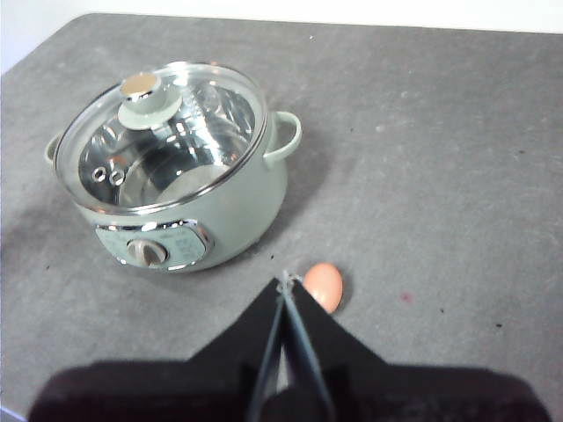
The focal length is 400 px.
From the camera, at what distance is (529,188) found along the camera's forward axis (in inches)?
18.52

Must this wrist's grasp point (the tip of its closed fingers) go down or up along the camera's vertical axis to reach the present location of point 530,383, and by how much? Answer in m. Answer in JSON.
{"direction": "down", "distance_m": 0.125}

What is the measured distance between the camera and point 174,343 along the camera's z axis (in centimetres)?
42.9

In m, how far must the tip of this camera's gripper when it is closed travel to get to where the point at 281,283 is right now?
0.01

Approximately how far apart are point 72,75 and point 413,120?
2.185 ft

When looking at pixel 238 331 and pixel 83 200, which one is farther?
pixel 83 200

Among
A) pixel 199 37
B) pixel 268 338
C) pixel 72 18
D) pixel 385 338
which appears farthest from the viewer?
pixel 72 18

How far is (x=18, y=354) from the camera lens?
0.45 meters

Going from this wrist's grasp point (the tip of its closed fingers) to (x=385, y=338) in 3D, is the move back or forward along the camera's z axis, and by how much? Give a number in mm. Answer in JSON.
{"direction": "forward", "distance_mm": 273}

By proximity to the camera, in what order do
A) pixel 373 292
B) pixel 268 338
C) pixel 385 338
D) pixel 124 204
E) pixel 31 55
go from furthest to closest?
pixel 31 55, pixel 124 204, pixel 373 292, pixel 385 338, pixel 268 338

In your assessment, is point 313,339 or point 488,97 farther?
point 488,97

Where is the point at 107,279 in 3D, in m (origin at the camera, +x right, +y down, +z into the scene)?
(-0.223, 0.086, 0.492)

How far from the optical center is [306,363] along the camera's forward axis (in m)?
0.09

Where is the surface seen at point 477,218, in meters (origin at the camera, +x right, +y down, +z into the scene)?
(0.217, 0.010, 0.458)

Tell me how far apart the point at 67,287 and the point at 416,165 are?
0.47 meters

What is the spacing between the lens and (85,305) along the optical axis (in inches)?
18.68

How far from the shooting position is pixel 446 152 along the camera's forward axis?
52.4 centimetres

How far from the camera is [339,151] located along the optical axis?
1.828 ft

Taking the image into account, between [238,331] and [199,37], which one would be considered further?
[199,37]

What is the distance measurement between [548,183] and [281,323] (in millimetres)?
477

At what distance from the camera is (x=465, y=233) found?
1.476 ft

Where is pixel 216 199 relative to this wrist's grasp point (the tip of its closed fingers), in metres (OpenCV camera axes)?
(-0.071, -0.040, 0.262)

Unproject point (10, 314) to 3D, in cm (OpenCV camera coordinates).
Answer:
(-33.8, 12.7, 48.3)

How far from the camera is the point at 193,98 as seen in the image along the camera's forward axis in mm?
481

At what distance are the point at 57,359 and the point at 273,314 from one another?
443 mm

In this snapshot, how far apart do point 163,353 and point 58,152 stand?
0.813 ft

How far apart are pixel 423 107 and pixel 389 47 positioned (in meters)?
0.17
